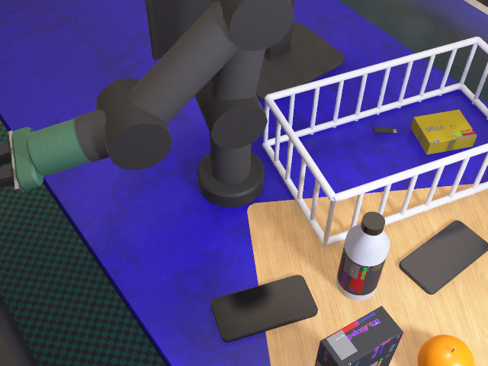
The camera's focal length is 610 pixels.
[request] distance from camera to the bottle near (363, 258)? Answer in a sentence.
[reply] The bottle near (363, 258) has a depth from the camera of 82.1cm.
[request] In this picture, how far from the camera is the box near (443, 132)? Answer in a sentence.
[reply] The picture puts the box near (443, 132) at a depth of 109.0cm.
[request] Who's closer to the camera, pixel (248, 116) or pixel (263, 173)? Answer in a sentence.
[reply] Of pixel (248, 116) and pixel (263, 173), the lower depth value goes to pixel (248, 116).
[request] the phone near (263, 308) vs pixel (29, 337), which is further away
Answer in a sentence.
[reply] Of the phone near (263, 308) and pixel (29, 337), the one sitting further away is pixel (29, 337).
